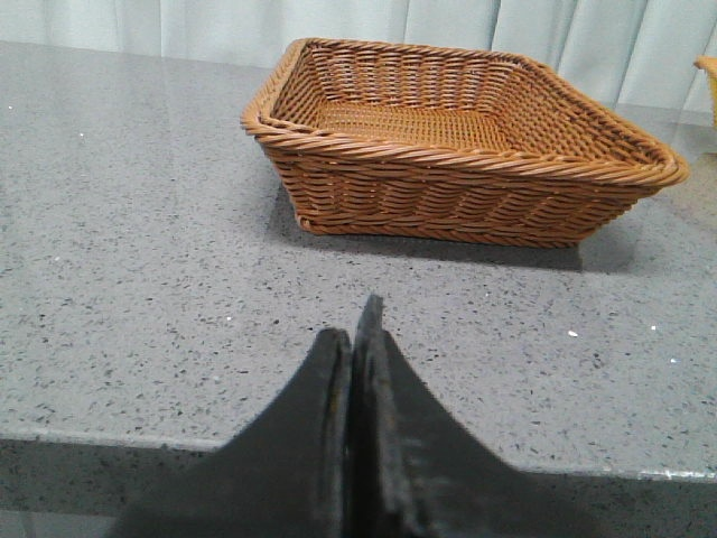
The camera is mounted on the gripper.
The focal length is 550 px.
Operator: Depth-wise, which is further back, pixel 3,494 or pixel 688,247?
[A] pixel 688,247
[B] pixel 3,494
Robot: A
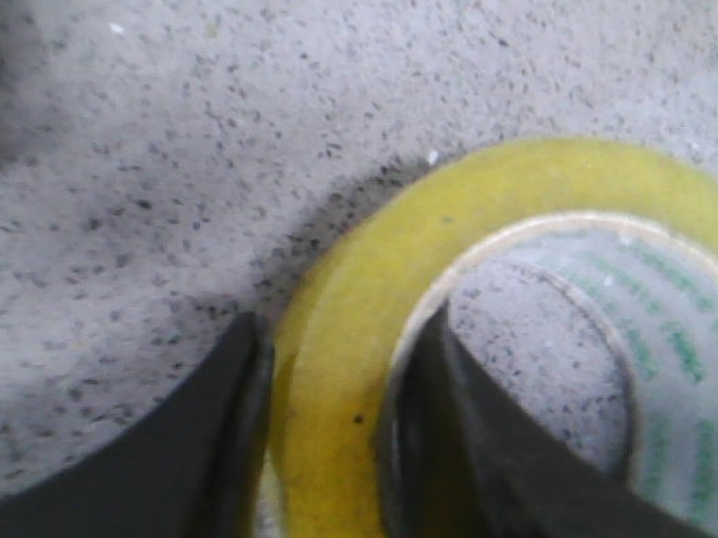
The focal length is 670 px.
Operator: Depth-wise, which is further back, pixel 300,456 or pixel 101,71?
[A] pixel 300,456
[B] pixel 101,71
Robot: B
